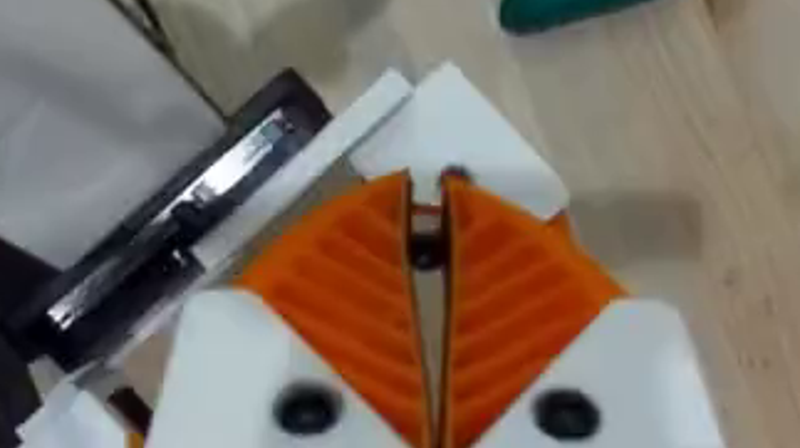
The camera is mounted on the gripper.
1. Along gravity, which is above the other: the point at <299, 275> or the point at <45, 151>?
Of the point at <299, 275> and the point at <45, 151>, the point at <299, 275> is higher.
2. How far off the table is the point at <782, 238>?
Relative to the table, the height of the point at <782, 238> is 0.0cm.
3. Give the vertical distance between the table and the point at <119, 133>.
The point at <119, 133> is 20.8cm above the table.
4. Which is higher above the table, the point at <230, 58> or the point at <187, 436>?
The one that's higher is the point at <187, 436>.
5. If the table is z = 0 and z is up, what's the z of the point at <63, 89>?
Relative to the table, the height of the point at <63, 89> is 22.6cm.
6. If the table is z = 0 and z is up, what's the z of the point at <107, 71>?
The point at <107, 71> is 21.9cm above the table.
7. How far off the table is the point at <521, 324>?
Measured up from the table, the point at <521, 324> is at 31.4cm.
